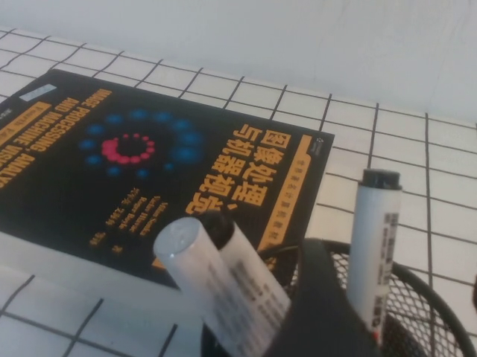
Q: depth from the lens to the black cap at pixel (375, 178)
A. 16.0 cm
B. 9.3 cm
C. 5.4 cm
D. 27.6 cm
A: A
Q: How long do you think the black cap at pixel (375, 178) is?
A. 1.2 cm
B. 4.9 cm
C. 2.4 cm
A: A
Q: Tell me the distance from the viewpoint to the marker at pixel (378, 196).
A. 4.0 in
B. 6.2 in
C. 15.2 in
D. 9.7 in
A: B
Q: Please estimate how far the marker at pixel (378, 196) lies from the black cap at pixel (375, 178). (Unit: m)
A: 0.007 m.
